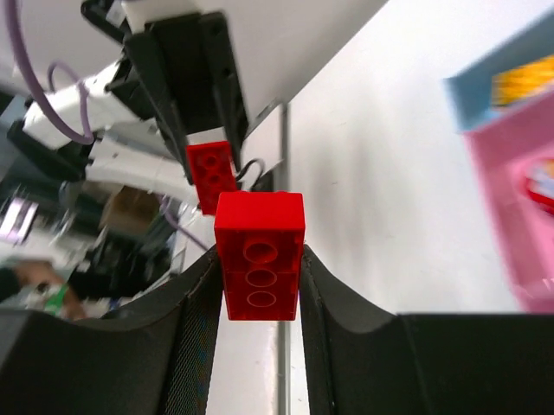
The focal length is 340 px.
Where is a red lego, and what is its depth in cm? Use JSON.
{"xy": [260, 226], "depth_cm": 11.6}
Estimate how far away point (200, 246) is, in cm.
87.4
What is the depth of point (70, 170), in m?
0.535
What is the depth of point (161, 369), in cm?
6.4
